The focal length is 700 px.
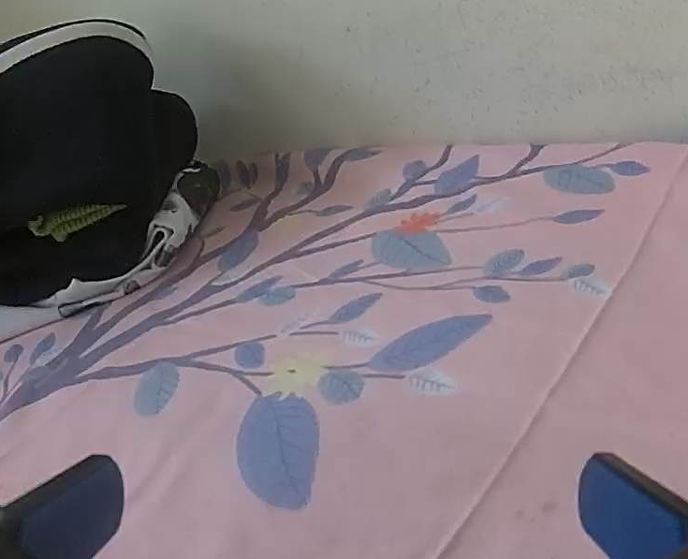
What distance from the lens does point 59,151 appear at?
47.1 cm

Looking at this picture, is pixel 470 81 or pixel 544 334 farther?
pixel 470 81

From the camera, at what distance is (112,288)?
43.9 cm

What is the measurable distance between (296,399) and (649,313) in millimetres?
151

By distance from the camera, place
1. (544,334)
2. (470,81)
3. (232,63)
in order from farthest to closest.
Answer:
(232,63)
(470,81)
(544,334)

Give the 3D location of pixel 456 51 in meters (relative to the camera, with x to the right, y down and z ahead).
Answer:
(0.068, -0.140, 0.410)

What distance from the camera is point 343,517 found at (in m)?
0.226

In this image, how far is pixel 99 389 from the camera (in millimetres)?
370

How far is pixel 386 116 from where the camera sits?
46.6cm

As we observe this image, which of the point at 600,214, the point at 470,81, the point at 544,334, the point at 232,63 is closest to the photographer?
the point at 544,334

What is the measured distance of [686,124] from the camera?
350 mm

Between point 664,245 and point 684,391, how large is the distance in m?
0.098

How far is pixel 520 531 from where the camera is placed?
0.622 ft

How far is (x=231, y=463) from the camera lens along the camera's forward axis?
0.899 feet

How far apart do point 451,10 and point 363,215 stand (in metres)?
0.141

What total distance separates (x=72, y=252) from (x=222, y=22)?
0.208 meters

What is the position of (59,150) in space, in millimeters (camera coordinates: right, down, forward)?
(-206, -95, 471)

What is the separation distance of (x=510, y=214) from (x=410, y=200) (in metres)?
0.080

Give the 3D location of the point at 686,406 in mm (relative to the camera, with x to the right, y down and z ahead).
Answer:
(110, 40, 202)

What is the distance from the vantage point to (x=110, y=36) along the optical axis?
1.657ft

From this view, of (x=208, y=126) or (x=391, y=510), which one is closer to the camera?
(x=391, y=510)

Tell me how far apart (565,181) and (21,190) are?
36.4cm

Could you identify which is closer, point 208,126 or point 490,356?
point 490,356
